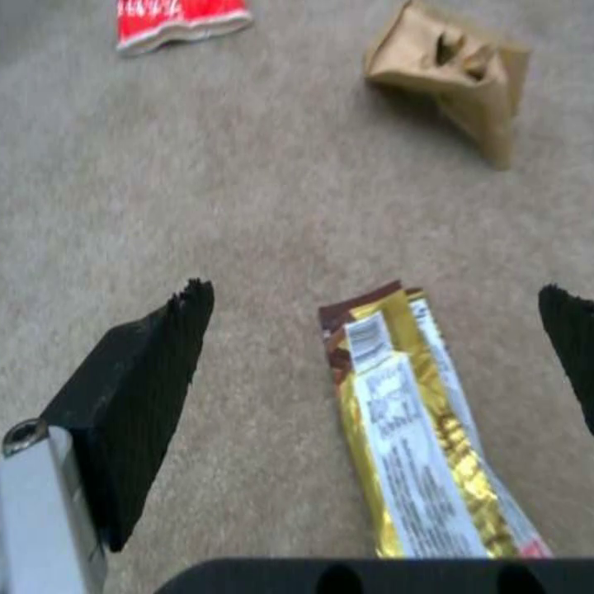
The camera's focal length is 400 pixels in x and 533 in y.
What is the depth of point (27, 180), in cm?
37.0
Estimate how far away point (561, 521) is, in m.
0.213
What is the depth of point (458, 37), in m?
0.359
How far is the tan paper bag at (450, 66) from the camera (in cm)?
36.9
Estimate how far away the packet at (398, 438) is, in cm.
21.3
